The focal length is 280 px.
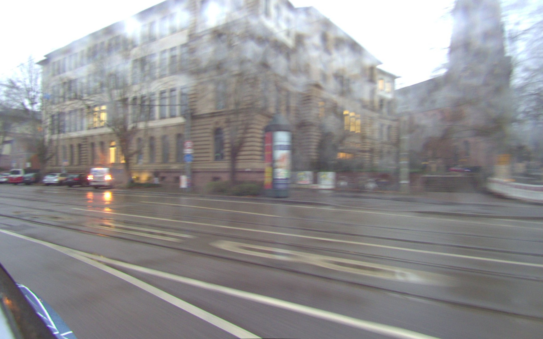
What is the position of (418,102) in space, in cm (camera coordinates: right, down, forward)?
(1553, -655, 2898)

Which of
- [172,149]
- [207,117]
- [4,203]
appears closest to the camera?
[4,203]

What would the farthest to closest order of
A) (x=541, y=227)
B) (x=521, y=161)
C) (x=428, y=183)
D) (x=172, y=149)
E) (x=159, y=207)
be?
1. (x=172, y=149)
2. (x=428, y=183)
3. (x=521, y=161)
4. (x=541, y=227)
5. (x=159, y=207)

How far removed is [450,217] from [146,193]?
19782mm

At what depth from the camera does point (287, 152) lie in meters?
17.3

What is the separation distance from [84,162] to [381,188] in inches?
1503

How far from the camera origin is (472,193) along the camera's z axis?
20163 millimetres

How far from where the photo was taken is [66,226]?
304 inches

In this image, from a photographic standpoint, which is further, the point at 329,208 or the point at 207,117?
the point at 207,117

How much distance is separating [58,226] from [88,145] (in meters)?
36.8

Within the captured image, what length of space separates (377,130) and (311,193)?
3080 cm

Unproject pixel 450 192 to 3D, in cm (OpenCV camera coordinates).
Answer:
(1430, 179, 2201)

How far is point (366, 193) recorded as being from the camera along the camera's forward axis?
67.0 feet

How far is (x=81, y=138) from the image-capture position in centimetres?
3969

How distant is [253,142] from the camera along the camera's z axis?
24495 mm

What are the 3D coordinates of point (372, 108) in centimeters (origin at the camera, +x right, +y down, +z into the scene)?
(1644, -918, 4399)

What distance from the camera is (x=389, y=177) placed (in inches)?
859

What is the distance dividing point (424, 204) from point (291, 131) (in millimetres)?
8363

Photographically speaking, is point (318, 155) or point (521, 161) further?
point (318, 155)

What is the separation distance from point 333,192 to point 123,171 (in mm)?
20517

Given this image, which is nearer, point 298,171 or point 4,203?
point 4,203

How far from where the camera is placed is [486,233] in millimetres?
19292

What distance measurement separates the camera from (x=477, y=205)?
19.8 m
